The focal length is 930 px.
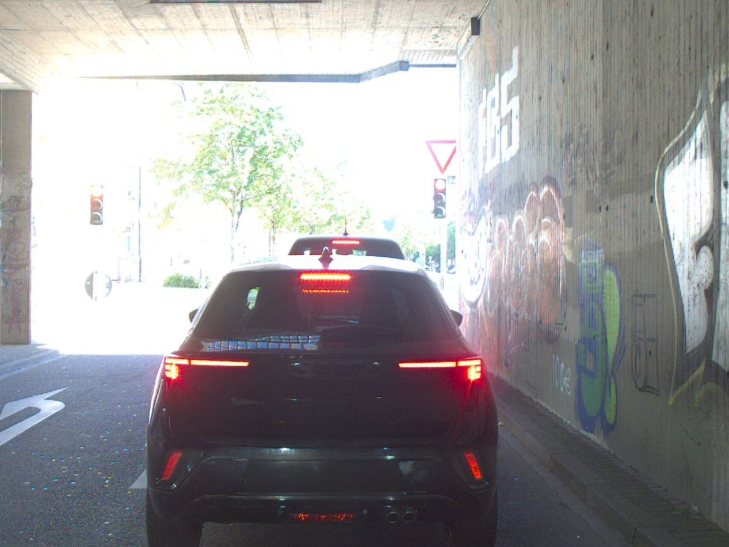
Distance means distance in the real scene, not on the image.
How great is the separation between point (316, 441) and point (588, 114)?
475 cm

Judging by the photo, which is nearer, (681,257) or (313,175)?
(681,257)

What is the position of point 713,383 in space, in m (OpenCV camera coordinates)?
(2.04, 0.61, 5.42)

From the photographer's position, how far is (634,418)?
6859 mm

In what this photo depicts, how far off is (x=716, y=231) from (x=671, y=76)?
1.20 m

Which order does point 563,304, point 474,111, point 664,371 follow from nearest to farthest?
1. point 664,371
2. point 563,304
3. point 474,111

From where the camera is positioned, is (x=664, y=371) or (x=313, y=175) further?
(x=313, y=175)

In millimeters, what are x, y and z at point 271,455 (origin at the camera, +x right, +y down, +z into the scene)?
(-436, 814, 4382)

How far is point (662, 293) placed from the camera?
20.4ft

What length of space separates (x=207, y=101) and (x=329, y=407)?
169 feet

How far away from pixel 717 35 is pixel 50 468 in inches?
209

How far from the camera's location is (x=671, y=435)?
6.10 metres

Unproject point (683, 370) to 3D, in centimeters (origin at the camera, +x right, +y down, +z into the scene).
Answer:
(201, 58, 585)

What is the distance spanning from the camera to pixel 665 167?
614 centimetres

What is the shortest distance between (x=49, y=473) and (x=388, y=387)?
353 cm

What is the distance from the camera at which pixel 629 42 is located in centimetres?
693

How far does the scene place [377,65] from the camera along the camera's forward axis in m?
16.7

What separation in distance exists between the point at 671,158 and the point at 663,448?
184 centimetres

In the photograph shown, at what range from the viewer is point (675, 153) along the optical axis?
5.95m

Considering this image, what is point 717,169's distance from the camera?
5.35m

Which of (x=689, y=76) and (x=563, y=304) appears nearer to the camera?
(x=689, y=76)

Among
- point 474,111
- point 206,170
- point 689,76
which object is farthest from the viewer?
point 206,170

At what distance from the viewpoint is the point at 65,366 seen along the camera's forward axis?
13.2 meters
